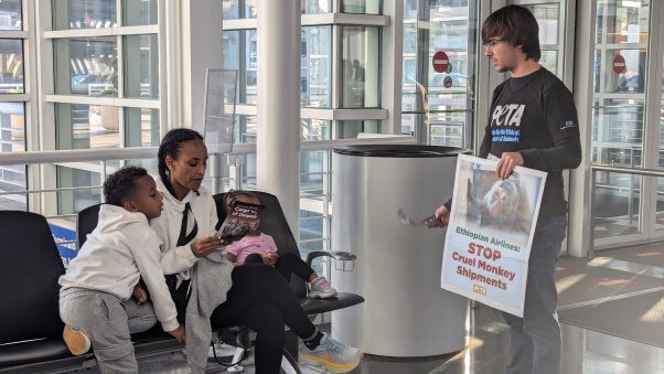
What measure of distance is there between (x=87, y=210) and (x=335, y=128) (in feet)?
8.96

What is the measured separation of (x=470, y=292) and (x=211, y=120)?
5.12 ft

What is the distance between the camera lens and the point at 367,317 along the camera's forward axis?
450 cm

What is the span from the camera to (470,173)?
136 inches

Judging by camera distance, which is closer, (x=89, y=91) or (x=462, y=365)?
(x=462, y=365)

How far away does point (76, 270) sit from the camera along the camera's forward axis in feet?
10.7

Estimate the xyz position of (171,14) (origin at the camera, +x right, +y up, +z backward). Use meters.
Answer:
(-0.94, 1.01, -5.36)

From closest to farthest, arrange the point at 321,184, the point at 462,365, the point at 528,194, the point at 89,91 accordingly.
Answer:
the point at 528,194 < the point at 462,365 < the point at 321,184 < the point at 89,91

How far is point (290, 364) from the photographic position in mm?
3799

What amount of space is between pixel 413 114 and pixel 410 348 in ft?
7.47

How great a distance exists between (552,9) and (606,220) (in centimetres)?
167

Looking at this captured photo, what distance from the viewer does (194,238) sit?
359 centimetres

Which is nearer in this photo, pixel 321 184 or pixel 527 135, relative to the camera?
pixel 527 135

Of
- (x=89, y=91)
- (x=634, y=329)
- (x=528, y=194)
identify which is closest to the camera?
(x=528, y=194)

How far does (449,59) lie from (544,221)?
337cm

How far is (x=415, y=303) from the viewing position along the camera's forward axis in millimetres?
4449

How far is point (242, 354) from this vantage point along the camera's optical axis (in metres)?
4.29

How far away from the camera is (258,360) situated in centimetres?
355

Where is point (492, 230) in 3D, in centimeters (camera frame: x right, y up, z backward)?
(60, -16, -341)

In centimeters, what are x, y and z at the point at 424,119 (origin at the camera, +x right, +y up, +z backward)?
(64, 47, -639)

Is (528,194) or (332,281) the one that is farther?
(332,281)

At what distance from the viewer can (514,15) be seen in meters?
3.32

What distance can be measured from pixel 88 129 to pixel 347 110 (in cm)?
319
